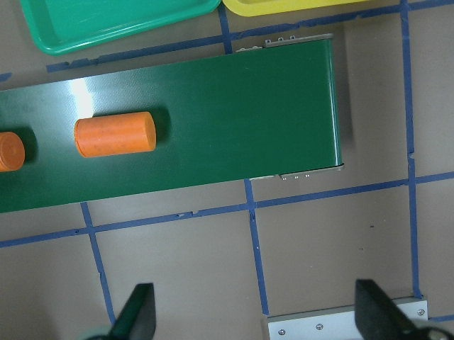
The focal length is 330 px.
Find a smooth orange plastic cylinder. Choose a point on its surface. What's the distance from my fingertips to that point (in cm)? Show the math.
Where the fingertips would meet: at (252, 288), depth ~ 16.0 cm
Smooth orange plastic cylinder: at (128, 132), depth ~ 36.7 cm
Forward = object depth - fingertip depth = 36.7 - 16.0 = 20.7 cm
Right of the fingertips ~ -12.3 cm
Down from the fingertips ~ -9.9 cm
Distance = sqrt(forward**2 + right**2 + down**2) = sqrt(20.7**2 + (-12.3)**2 + (-9.9)**2) = 26.0 cm
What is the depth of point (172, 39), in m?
0.441
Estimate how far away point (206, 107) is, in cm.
38.9
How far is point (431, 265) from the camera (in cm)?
50.8
